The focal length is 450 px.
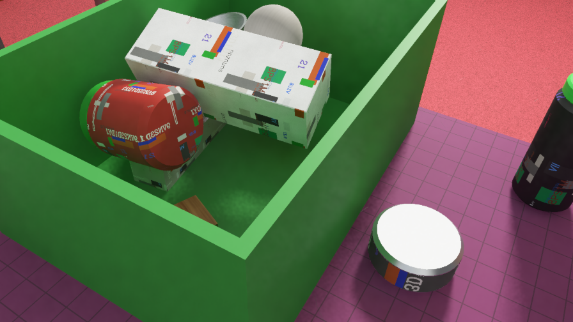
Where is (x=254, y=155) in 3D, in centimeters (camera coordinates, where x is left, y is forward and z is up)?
(3.9, 54.9, 0.7)

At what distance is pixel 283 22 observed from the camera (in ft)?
1.579

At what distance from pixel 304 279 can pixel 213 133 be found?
25.7 cm

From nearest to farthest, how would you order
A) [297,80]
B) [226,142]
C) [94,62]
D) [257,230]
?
[257,230], [297,80], [94,62], [226,142]

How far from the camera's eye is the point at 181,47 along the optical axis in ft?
1.463

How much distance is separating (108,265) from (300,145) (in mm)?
213

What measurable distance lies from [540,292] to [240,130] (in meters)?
0.374

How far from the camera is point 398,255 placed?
40.7 cm

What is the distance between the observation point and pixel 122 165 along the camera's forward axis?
52.9cm

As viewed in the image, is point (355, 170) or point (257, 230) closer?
point (257, 230)

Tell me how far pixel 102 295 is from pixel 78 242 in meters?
0.078

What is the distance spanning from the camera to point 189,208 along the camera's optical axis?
1.473 feet

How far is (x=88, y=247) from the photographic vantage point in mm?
350

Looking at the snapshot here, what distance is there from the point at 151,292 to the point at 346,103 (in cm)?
39.4

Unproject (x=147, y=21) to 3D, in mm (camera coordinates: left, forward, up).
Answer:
(158, 515, 158)

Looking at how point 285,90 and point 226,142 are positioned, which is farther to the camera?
point 226,142

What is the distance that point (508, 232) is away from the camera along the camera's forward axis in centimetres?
47.5

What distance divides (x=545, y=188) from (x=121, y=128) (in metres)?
0.429

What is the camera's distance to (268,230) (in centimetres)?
25.2

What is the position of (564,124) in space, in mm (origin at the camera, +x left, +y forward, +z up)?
(-264, 431, 34)

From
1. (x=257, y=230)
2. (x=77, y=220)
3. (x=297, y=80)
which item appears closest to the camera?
(x=257, y=230)

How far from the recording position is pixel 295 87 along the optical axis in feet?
1.369
